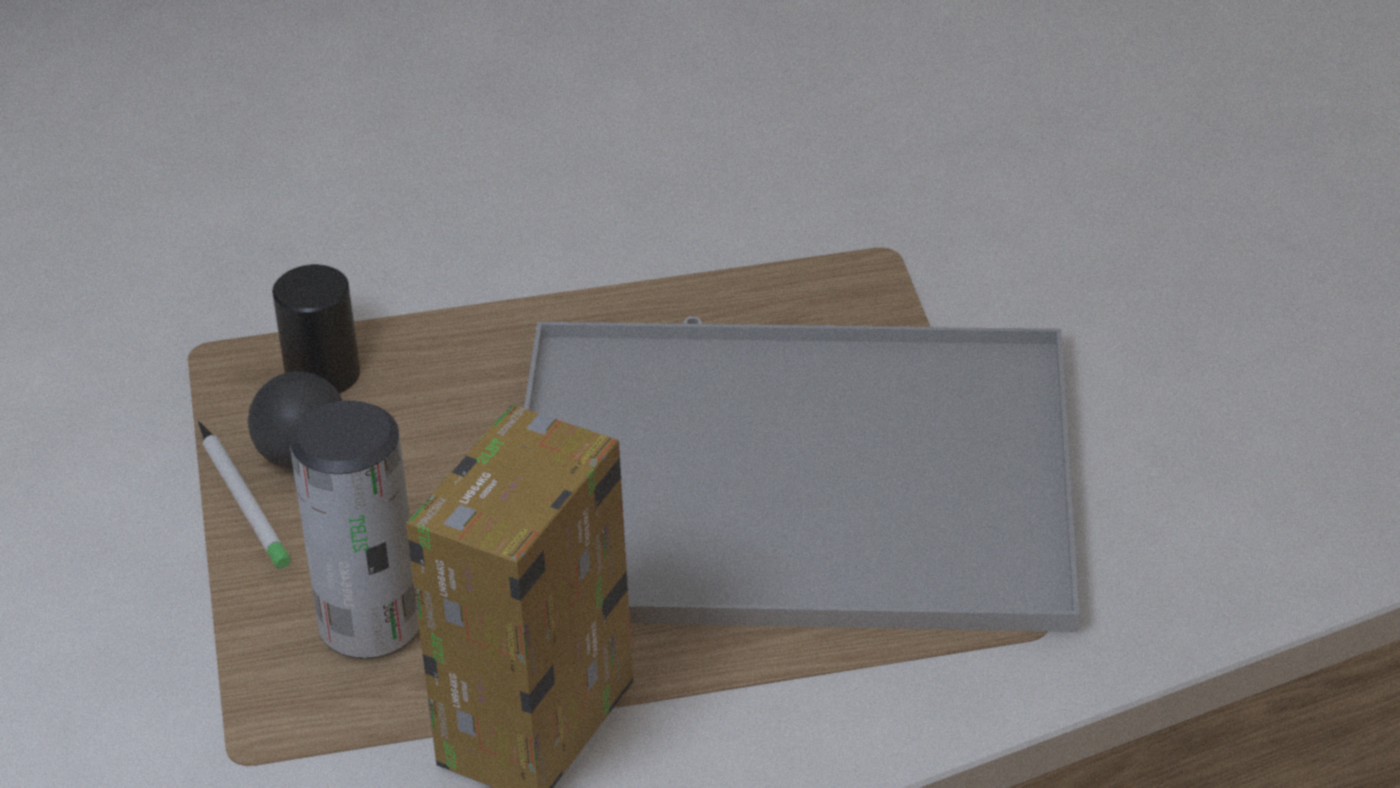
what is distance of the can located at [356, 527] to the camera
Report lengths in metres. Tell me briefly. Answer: Roughly 1.43 m.
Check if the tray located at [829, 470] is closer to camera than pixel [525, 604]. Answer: No.
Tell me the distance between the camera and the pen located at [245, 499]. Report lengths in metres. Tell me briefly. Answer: That's 1.57 m.
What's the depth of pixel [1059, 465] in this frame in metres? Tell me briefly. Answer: That's 1.58 m.
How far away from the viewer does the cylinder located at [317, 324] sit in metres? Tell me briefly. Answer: Its depth is about 1.61 m.
